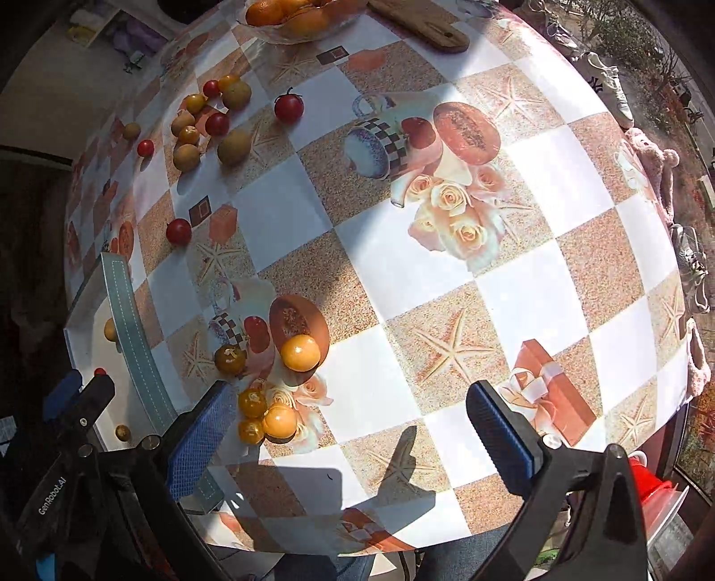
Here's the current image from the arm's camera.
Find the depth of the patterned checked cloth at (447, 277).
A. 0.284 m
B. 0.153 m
B. 0.153 m
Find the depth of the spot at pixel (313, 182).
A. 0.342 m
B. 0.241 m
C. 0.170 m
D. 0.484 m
C. 0.170 m
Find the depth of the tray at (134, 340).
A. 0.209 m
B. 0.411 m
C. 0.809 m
A. 0.209 m
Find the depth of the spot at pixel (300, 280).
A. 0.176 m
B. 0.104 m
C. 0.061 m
A. 0.176 m
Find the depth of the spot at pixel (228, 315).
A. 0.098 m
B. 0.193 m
B. 0.193 m
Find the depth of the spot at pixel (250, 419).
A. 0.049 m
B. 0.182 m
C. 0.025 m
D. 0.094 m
B. 0.182 m
